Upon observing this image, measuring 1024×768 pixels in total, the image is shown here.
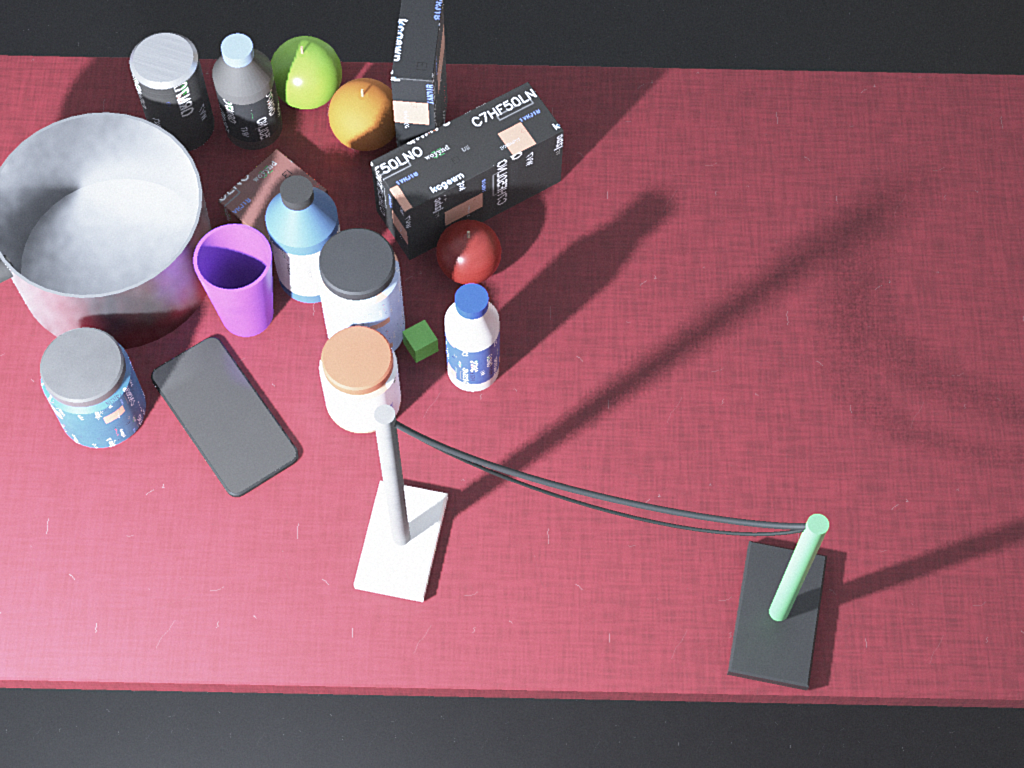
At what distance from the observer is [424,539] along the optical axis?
5.489 ft

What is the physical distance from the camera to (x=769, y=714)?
2512 millimetres

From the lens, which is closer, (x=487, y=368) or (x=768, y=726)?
(x=487, y=368)

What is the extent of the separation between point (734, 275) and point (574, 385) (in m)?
0.200

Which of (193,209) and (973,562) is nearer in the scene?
(973,562)

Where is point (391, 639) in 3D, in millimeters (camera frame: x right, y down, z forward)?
(-108, 230, 1648)

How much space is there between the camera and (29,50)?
9.743 feet

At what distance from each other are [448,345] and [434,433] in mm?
93

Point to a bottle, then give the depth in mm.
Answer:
(247,94), 1779 mm

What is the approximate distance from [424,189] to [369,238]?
0.103m

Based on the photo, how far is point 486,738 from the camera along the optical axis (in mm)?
2496

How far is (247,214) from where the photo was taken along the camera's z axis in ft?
5.912

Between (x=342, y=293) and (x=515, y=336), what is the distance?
210 mm

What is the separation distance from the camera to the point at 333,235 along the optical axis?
1709 millimetres

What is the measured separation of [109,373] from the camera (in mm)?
1643

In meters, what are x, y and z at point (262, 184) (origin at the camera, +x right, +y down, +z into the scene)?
(-0.248, -0.198, 1.817)

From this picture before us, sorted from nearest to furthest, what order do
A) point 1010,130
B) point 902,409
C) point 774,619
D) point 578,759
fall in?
point 774,619 → point 902,409 → point 1010,130 → point 578,759

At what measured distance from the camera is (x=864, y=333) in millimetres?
1782
